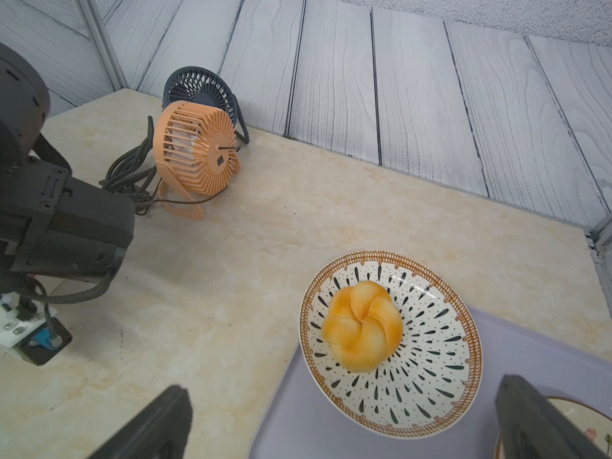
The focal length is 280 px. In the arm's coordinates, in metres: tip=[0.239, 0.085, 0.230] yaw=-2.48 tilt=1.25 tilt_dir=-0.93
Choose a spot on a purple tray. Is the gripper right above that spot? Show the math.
Purple tray: pixel (301, 429)
Going straight down, the gripper lands: below the image
Gap right in the image ≈ -0.013 m
Gap up in the image ≈ 0.034 m
Image right, in the arm's axes = (cos(yaw), sin(yaw)) = (cos(-2.48), sin(-2.48)) = (-0.789, -0.614)
Image up, in the arm's axes = (-sin(yaw), cos(yaw)) = (0.614, -0.789)
Move = gap right × image right + gap up × image up = -0.013 × (-0.789, -0.614) + 0.034 × (0.614, -0.789) = (0.031, -0.019) m
Goal = tip + move = (0.239, 0.085) + (0.031, -0.019) = (0.270, 0.066) m
Length of the move = √(0.031² + (-0.019)²) = 0.036 m
Lined up (within 0.02 m)? 0.036 ≥ 0.02, so no
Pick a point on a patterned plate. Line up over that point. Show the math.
Patterned plate: pixel (406, 399)
Going straight down, the gripper lands: below the image
Gap right in the image ≈ 0.091 m
Gap up in the image ≈ 0.058 m
Image right, in the arm's axes = (cos(yaw), sin(yaw)) = (cos(-2.48), sin(-2.48)) = (-0.789, -0.614)
Image up, in the arm's axes = (-sin(yaw), cos(yaw)) = (0.614, -0.789)
Move = gap right × image right + gap up × image up = 0.091 × (-0.789, -0.614) + 0.058 × (0.614, -0.789) = (-0.036, -0.102) m
Goal = tip + move = (0.239, 0.085) + (-0.036, -0.102) = (0.203, -0.017) m
Length of the move = √((-0.036)² + (-0.102)²) = 0.108 m
Lined up before the move (within 0.02 m)? 0.108 ≥ 0.02, so no
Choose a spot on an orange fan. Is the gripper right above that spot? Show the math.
Orange fan: pixel (197, 161)
Going straight down, the gripper lands: below the image
Gap right in the image ≈ -0.178 m
Gap up in the image ≈ 0.310 m
Image right, in the arm's axes = (cos(yaw), sin(yaw)) = (cos(-2.48), sin(-2.48)) = (-0.789, -0.614)
Image up, in the arm's axes = (-sin(yaw), cos(yaw)) = (0.614, -0.789)
Move = gap right × image right + gap up × image up = -0.178 × (-0.789, -0.614) + 0.310 × (0.614, -0.789) = (0.331, -0.135) m
Goal = tip + move = (0.239, 0.085) + (0.331, -0.135) = (0.570, -0.050) m
Length of the move = √(0.331² + (-0.135)²) = 0.357 m
Lined up (within 0.02 m)? 0.357 ≥ 0.02, so no
